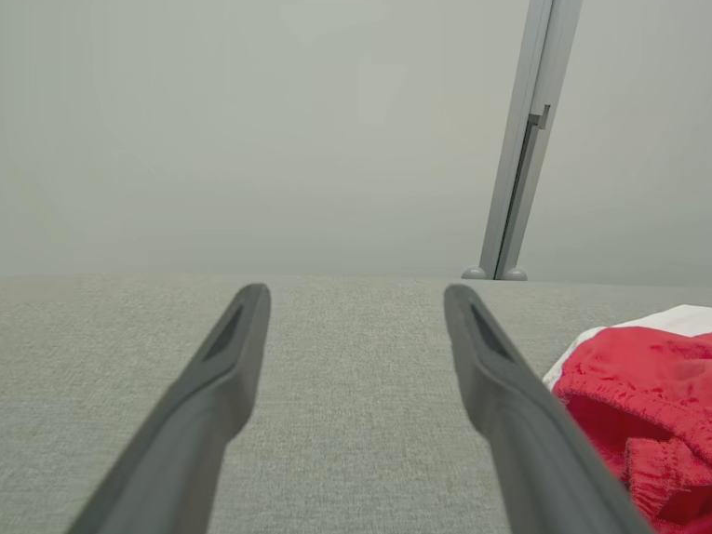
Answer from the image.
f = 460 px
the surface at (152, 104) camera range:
0.664 m.
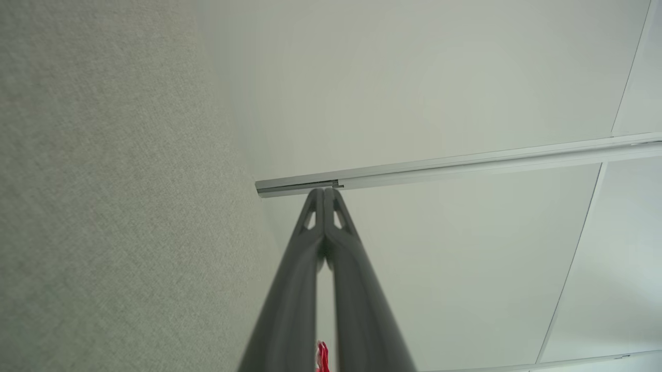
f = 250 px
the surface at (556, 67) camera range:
0.604 m.
